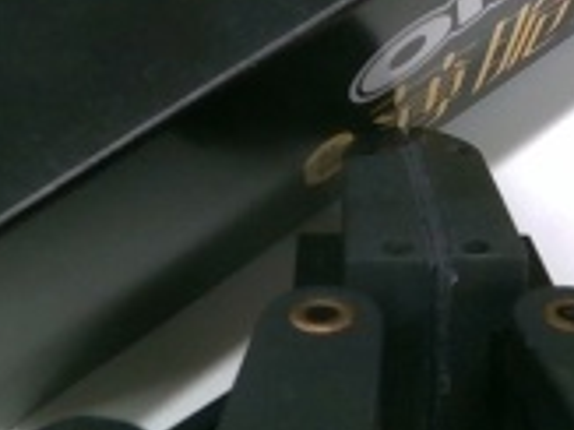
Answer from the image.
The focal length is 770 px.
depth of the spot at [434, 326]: 7.7 cm.
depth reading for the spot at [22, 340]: 8.4 cm.
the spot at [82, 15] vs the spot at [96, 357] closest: The spot at [82, 15].
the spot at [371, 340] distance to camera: 6.7 cm.
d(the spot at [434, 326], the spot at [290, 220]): 3.1 cm.
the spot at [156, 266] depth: 8.9 cm.
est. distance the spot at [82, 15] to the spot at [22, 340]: 3.5 cm.
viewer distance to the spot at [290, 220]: 10.2 cm.
